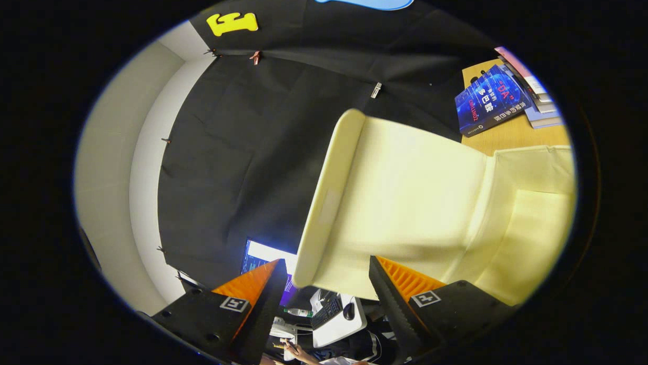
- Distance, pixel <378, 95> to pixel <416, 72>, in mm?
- 252 millimetres.
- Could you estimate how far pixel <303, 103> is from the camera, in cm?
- 76.1 centimetres.
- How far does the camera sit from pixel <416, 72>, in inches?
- 22.2 inches.
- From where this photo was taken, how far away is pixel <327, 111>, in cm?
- 76.2 centimetres.
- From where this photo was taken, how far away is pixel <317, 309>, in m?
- 0.718 metres.
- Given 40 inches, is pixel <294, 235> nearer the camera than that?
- Yes.
